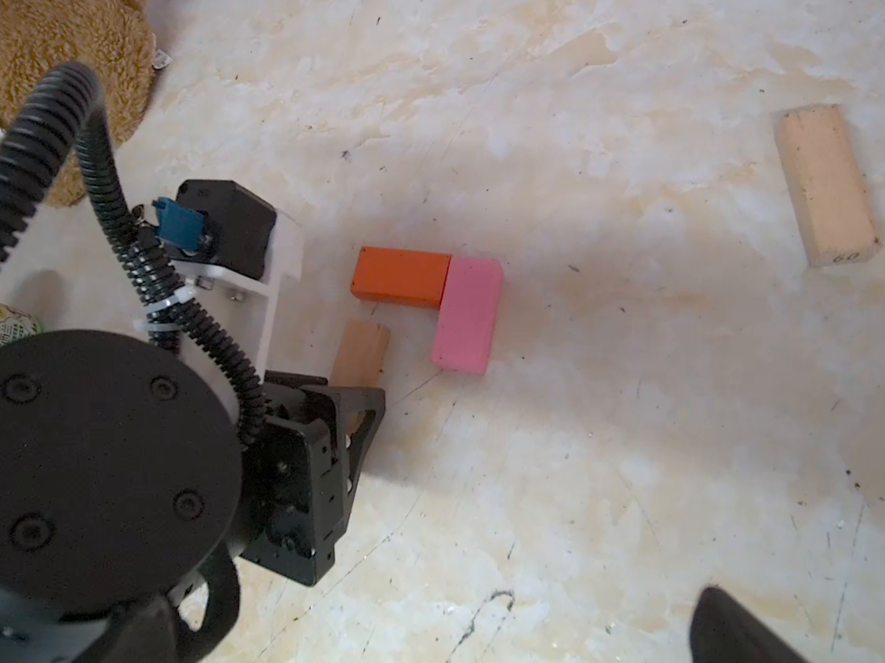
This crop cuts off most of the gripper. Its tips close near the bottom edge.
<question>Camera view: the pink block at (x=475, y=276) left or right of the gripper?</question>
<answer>right</answer>
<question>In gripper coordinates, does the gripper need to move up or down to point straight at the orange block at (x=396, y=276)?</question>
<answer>down</answer>
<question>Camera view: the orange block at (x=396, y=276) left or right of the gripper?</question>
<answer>left</answer>
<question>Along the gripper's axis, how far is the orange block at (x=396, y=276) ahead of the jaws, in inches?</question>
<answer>9.2 inches</answer>
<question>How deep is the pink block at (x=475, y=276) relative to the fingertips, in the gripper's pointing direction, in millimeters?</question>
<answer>218 millimeters</answer>
